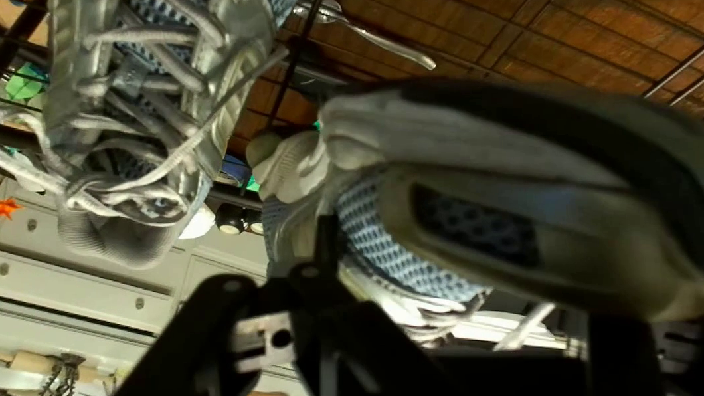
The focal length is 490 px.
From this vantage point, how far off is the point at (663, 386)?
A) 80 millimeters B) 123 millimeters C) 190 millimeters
A
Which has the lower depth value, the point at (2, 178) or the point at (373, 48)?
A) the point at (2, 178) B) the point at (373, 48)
B
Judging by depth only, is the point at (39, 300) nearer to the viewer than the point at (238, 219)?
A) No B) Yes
A
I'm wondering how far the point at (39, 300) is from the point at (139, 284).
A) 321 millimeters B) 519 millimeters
A
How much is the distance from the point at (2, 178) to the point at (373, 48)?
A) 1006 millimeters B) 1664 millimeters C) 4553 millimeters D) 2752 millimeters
B
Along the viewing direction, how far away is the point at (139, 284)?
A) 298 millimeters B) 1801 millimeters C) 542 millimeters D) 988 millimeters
B
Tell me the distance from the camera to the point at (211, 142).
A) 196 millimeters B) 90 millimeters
A
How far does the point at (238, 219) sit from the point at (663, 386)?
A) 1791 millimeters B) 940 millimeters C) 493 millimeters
B
